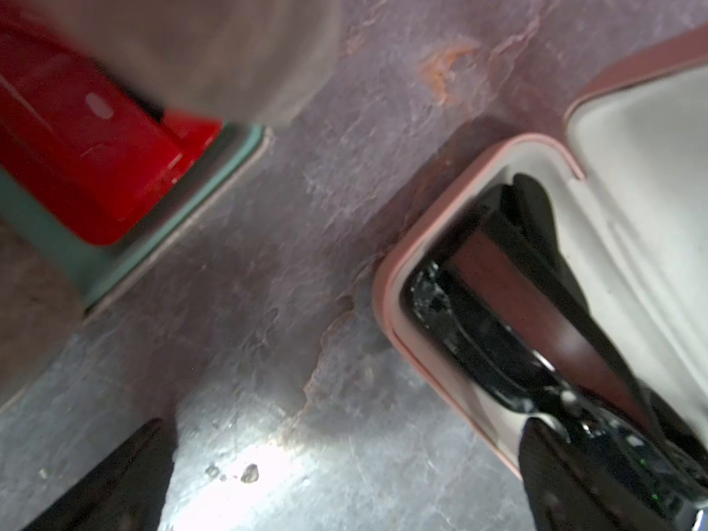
distance from camera to the surface at (705, 482) - 114 millimetres.
dist the pale pink case @ (386, 292) to the surface at (119, 208) - 63 millimetres.
distance the teal case @ (72, 249) to the surface at (637, 215) - 145 millimetres.
the surface at (535, 264) z-depth - 92 millimetres.
the surface at (535, 264) to the surface at (71, 309) straight line - 104 millimetres.
depth of the teal case @ (72, 249) - 81 millimetres.
